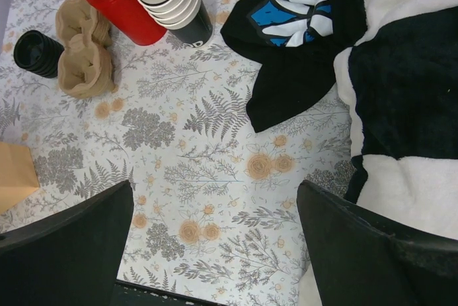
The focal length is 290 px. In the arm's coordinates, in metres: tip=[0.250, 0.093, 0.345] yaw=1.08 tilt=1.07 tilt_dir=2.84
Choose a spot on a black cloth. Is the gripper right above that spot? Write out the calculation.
Black cloth: pixel (296, 79)
Going straight down, the gripper lands at: (286, 194)
Error right in the image ≈ 0.026 m
Error up in the image ≈ 0.189 m
Image right, in the arm's axes = (cos(yaw), sin(yaw)) = (cos(1.08), sin(1.08)) = (0.471, 0.882)
Image up, in the arm's axes = (-sin(yaw), cos(yaw)) = (-0.882, 0.471)
Move = error right × image right + error up × image up = 0.026 × (0.471, 0.882) + 0.189 × (-0.882, 0.471) = (-0.154, 0.112) m
New position = tip + move = (0.250, 0.093) + (-0.154, 0.112) = (0.096, 0.205) m
Distance to move = √((-0.154)² + 0.112²) = 0.190 m
Lined up (within 0.02 m)? 0.190 ≥ 0.02, so no
